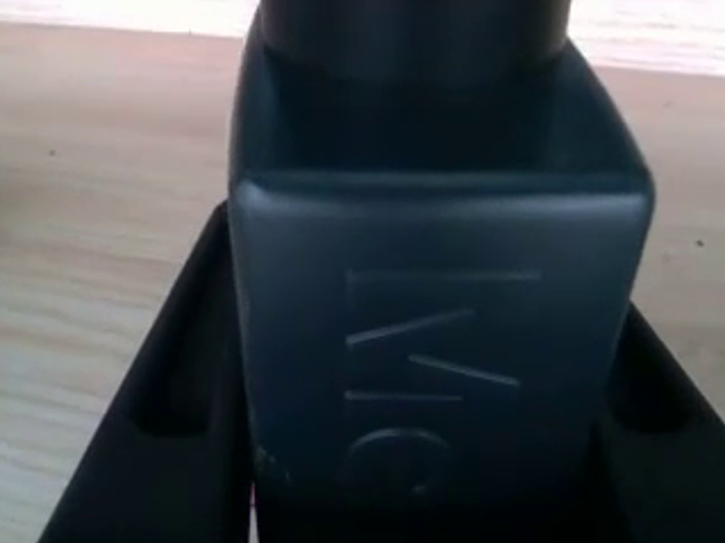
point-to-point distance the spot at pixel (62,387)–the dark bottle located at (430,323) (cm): 18.1
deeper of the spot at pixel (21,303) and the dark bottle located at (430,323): spot at pixel (21,303)
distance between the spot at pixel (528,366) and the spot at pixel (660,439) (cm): 2.2
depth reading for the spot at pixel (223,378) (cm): 8.6
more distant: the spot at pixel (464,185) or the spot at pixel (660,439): spot at pixel (660,439)
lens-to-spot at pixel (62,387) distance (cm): 21.8
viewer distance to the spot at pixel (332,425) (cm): 7.4
